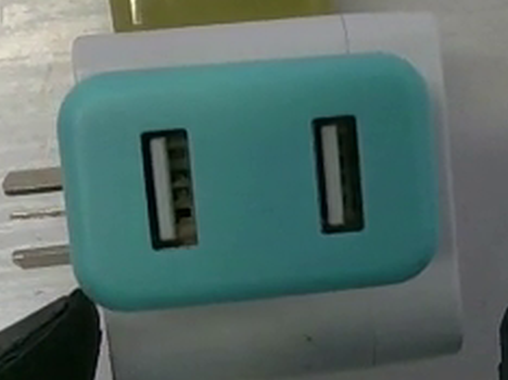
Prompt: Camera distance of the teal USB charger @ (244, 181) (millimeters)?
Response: about 110 mm

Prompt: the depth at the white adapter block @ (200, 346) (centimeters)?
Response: about 13.8 cm

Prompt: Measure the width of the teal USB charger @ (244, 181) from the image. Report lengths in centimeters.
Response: about 3.1 cm

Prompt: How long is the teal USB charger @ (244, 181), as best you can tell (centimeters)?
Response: about 4.9 cm

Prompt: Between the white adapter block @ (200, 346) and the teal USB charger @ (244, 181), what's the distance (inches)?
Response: about 1.5 in

